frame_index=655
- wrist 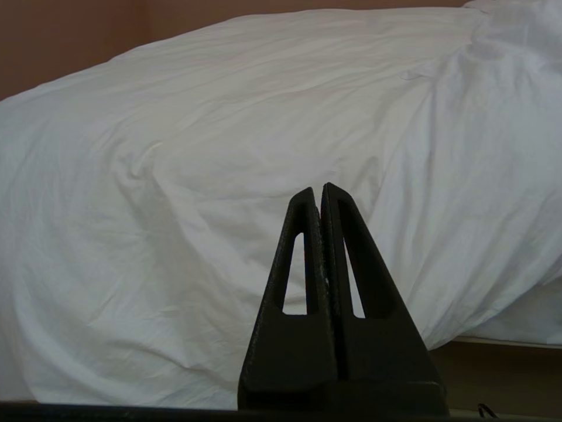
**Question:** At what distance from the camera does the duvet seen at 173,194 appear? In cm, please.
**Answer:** 48.3 centimetres

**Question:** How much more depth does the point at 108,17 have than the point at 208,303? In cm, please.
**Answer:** 180.4 centimetres

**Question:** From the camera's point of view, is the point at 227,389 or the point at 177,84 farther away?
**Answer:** the point at 177,84

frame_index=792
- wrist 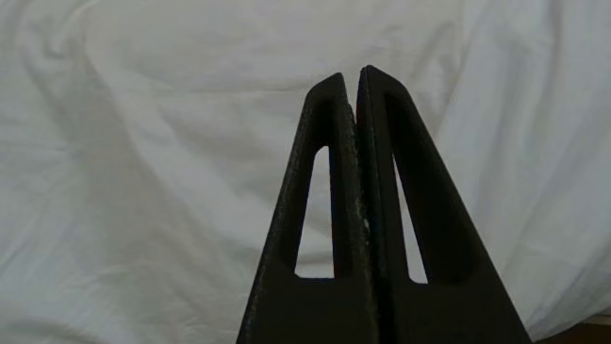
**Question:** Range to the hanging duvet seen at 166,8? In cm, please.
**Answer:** 48.5 centimetres

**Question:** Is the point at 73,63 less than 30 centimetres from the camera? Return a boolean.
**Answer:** false

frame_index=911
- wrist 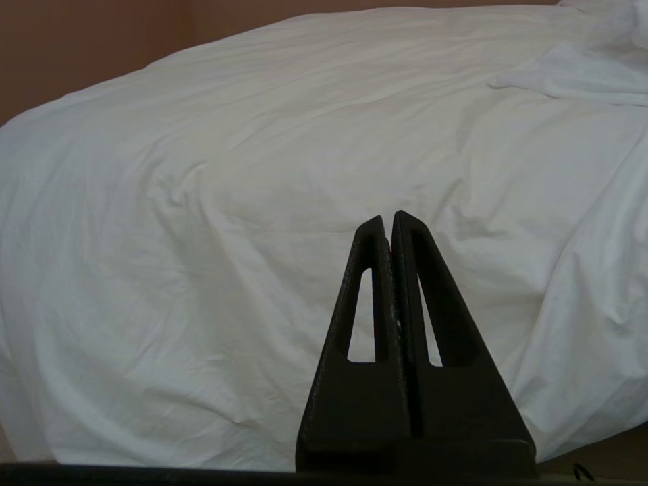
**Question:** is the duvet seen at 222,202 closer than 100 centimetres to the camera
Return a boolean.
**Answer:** true

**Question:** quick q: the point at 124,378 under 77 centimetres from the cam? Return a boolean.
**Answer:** true

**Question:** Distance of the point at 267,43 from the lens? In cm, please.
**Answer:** 110.9 centimetres

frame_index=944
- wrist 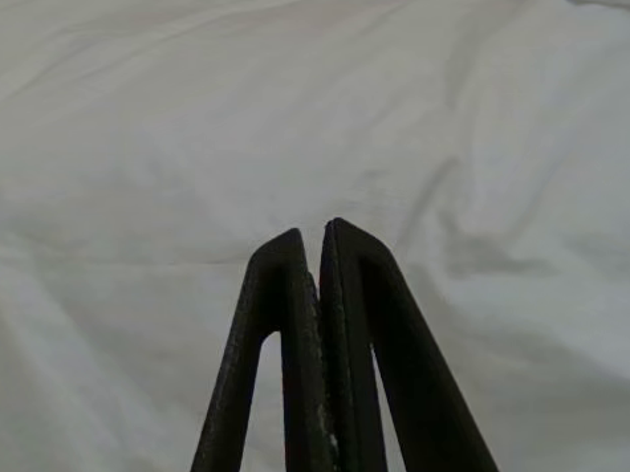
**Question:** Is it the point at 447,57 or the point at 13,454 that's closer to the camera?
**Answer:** the point at 13,454

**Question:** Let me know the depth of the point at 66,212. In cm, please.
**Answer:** 46.6 centimetres

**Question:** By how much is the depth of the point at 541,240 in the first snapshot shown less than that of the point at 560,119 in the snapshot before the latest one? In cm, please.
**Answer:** 8.3 centimetres

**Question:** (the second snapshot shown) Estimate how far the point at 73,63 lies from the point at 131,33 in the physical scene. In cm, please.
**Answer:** 5.3 centimetres

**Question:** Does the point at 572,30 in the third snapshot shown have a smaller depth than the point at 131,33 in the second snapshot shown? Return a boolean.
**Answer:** false

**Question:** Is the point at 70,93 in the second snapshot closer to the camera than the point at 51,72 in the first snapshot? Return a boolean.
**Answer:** true

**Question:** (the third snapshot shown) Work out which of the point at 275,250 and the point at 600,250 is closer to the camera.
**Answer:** the point at 600,250

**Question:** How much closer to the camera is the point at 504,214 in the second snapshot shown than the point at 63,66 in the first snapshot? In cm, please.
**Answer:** 149.9 centimetres

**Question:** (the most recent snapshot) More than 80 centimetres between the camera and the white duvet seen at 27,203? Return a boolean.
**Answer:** false

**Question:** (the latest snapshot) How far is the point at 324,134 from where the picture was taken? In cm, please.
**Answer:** 48.0 centimetres

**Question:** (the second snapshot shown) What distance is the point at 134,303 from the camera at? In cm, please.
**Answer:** 46.5 centimetres

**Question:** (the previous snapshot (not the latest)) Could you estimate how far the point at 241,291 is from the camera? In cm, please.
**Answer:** 46.4 centimetres

